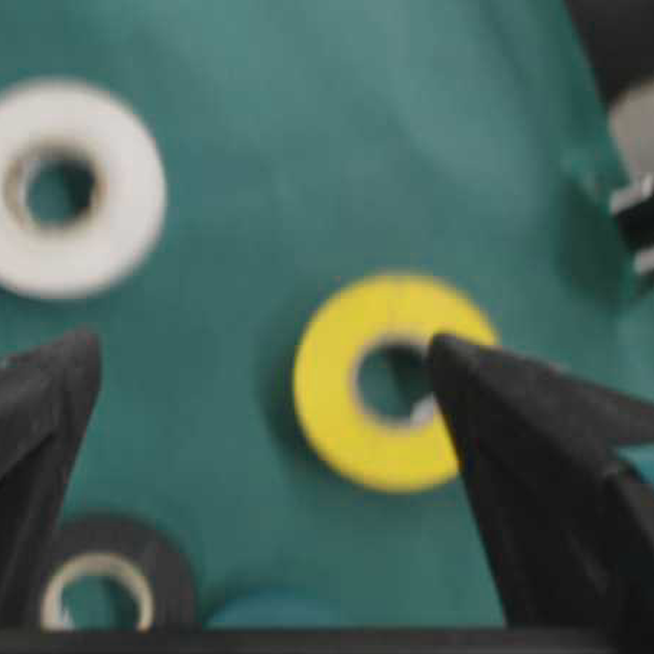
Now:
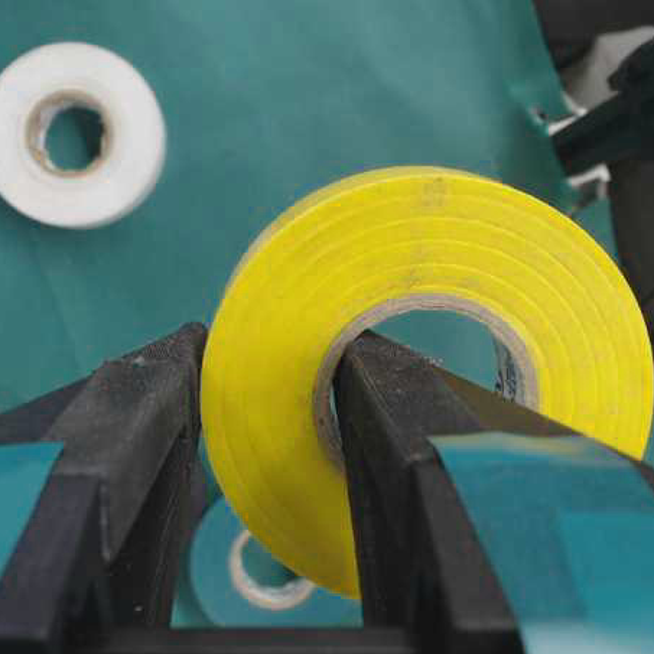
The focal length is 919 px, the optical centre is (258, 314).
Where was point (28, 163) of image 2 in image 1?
[3, 220]
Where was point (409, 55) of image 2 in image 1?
[447, 118]
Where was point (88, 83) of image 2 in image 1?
[80, 132]
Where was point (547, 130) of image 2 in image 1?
[610, 208]
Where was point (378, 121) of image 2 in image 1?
[410, 191]
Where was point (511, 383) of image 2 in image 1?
moved
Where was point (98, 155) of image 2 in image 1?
[86, 214]
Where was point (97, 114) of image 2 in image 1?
[88, 168]
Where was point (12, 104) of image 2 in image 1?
out of view
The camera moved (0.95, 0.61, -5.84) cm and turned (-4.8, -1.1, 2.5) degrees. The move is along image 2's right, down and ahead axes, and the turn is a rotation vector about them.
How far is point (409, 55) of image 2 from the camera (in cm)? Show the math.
Match in image 1: (447, 118)
Lens distortion: small
Corrected for the turn = (447, 118) rotated by (4.8, 1.1, -2.5) degrees = (459, 26)
Disparity in x = 459 - 409 = 50 px
Pixels from centre = 459 - 258 = 201 px
Depth = (focal length * move right - pixels from centre * move ahead) / disparity = (919 * 0.95 - 201 * (-5.84)) / 50 = (873.05 - (-1173.84)) / 50 = 2046.89 / 50 = 40.9 cm
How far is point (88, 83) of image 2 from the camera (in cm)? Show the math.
Match in image 1: (80, 132)
Lens distortion: small
Corrected for the turn = (80, 132) rotated by (4.8, 1.1, -2.5) degrees = (85, 59)
Disparity in y = 59 - 83 = -24 px
Pixels from centre = 59 - 314 = -255 px
Depth = (focal length * move down - pixels from centre * move ahead) / disparity = (919 * 0.61 - (-255) * (-5.84)) / (-24) = (560.59 - 1489.2) / (-24) = -928.61 / (-24) = 38.7 cm
